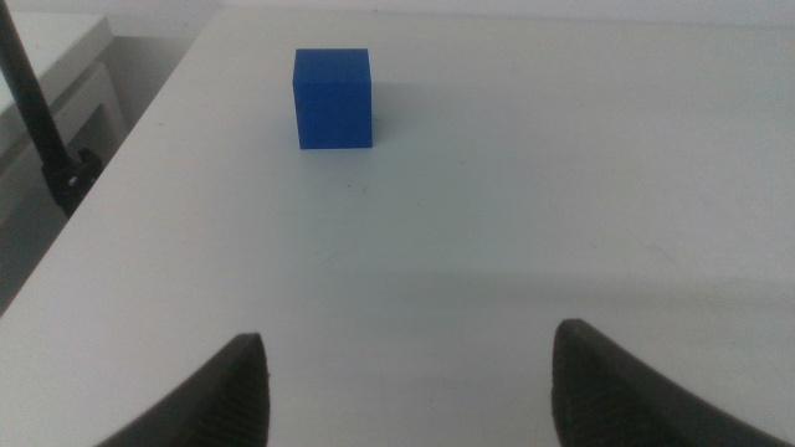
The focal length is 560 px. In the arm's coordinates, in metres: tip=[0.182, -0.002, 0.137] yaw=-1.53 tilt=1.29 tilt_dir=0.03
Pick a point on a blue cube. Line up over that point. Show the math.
Blue cube: at (333, 97)
Going straight down, the gripper lands: below the image
Error right in the image ≈ -0.042 m
Error up in the image ≈ 0.267 m
Image right, in the arm's axes = (cos(yaw), sin(yaw)) = (cos(-1.53), sin(-1.53)) = (0.041, -0.999)
Image up, in the arm's axes = (-sin(yaw), cos(yaw)) = (0.999, 0.041)
Move = error right × image right + error up × image up = -0.042 × (0.041, -0.999) + 0.267 × (0.999, 0.041) = (0.265, 0.053) m
Goal = tip + move = (0.182, -0.002) + (0.265, 0.053) = (0.447, 0.051) m
Length of the move = √(0.265² + 0.053²) = 0.270 m
Already lined up (within 0.02 m)? 0.270 ≥ 0.02, so no
